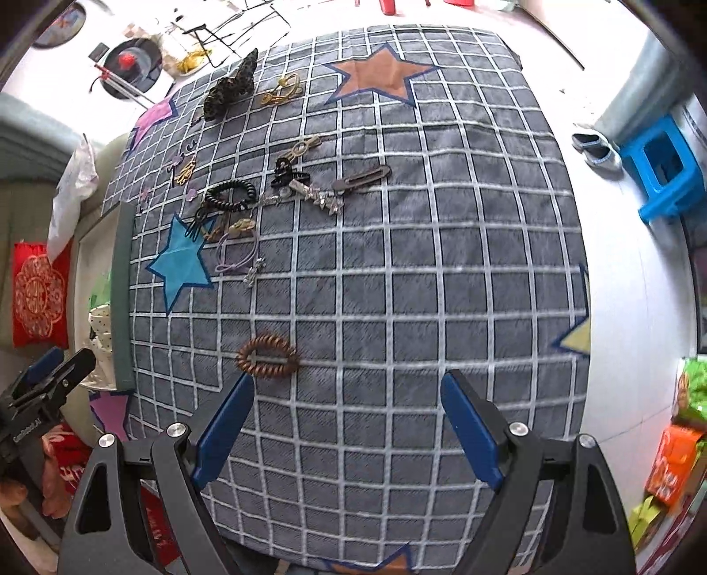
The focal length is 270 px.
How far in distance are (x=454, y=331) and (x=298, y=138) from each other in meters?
0.255

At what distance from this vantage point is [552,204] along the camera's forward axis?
0.194m

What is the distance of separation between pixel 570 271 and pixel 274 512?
390 mm

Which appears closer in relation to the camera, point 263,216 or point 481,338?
point 481,338

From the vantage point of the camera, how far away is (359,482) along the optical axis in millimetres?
213

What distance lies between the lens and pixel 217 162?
0.943 ft

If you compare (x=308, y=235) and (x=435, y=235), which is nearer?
(x=435, y=235)

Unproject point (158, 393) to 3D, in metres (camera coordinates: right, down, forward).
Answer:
(-0.244, 0.119, 0.279)

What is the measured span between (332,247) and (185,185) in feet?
0.794

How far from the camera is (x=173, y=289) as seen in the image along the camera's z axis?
28.4 centimetres

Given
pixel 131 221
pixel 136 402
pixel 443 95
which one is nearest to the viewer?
pixel 443 95

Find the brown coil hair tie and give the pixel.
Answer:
(267, 356)

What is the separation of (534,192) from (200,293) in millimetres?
362

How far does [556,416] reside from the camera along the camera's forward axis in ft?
0.570

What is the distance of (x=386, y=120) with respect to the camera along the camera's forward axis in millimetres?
240

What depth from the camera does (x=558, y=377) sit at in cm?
17.9

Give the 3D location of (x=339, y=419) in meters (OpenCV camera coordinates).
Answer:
(-0.006, 0.103, 0.223)

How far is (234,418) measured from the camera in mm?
90
